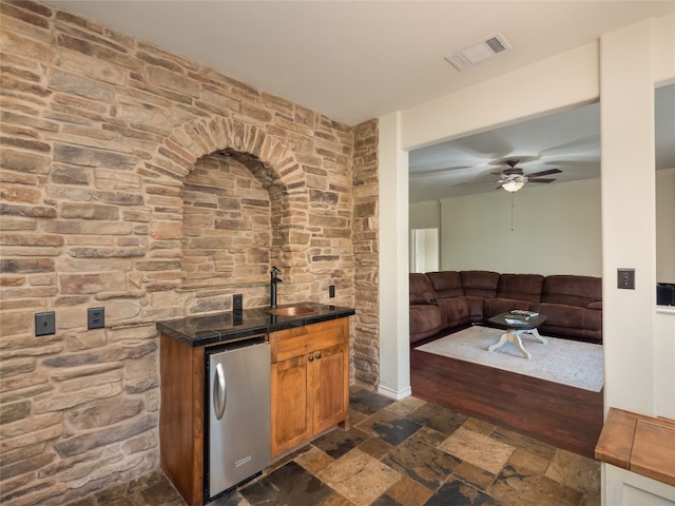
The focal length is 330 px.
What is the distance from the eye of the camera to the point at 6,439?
65.2 inches

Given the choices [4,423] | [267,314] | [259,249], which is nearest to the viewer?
[4,423]

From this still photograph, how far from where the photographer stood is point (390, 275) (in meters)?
3.18

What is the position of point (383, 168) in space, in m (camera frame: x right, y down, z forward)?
(0.45, -0.82, 3.24)

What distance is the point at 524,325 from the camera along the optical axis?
438 centimetres

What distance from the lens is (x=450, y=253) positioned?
8133 millimetres

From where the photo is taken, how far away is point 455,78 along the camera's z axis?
99.0 inches

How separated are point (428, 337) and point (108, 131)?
15.7ft

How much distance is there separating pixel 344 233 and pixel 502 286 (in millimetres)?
4632

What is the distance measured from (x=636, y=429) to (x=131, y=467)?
2785 mm

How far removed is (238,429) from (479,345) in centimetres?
389

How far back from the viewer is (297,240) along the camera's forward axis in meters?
2.99

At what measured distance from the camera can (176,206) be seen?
2238mm

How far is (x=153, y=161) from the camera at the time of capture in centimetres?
214

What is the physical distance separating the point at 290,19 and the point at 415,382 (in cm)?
332

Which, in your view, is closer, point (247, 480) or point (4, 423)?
point (4, 423)

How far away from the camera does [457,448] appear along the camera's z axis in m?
2.32

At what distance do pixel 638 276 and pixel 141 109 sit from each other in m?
3.11

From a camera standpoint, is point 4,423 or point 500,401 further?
point 500,401

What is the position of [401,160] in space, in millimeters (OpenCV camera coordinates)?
(604, -873, 3162)

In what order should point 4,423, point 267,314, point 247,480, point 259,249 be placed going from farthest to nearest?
1. point 259,249
2. point 267,314
3. point 247,480
4. point 4,423

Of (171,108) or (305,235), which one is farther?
(305,235)

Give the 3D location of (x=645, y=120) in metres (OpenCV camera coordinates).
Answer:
(1.73, -0.74, 1.88)
